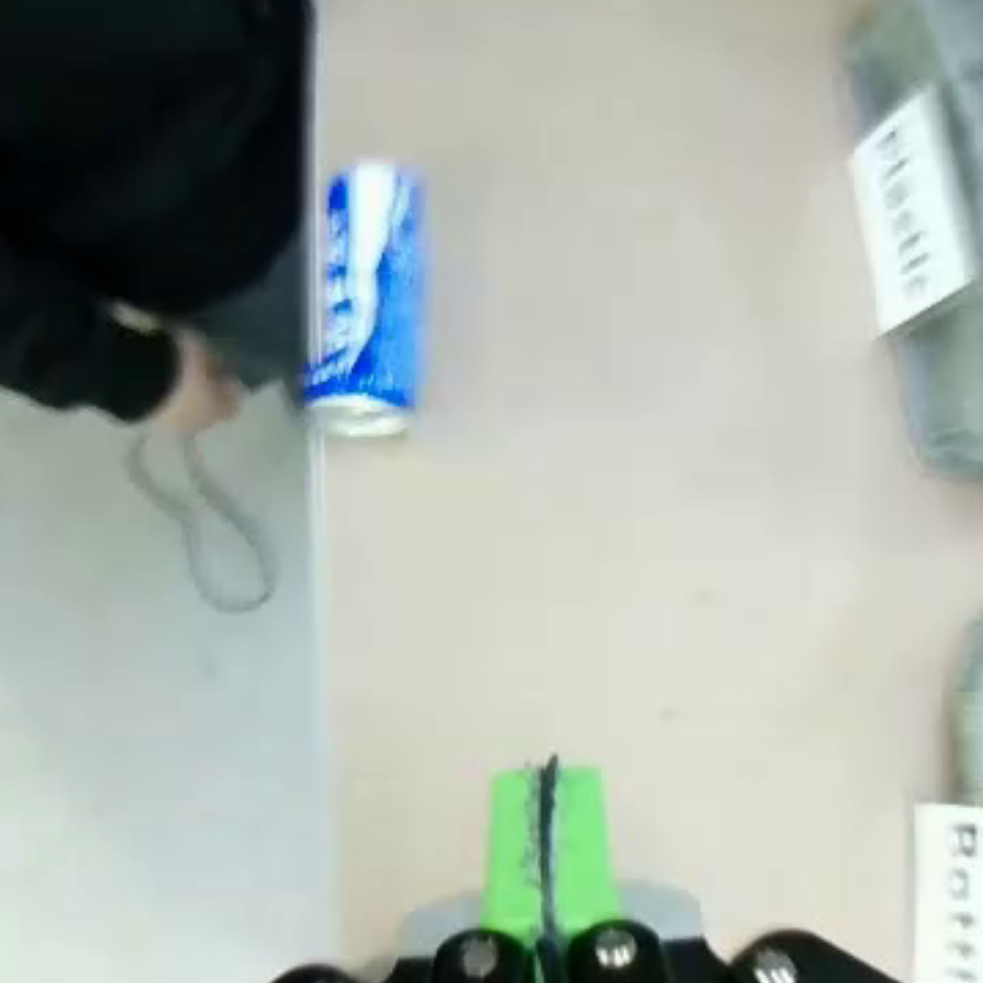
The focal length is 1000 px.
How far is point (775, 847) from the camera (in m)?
0.461
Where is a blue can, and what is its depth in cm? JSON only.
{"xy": [366, 361], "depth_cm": 45.8}
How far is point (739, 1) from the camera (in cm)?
52.0
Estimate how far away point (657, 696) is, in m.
0.475
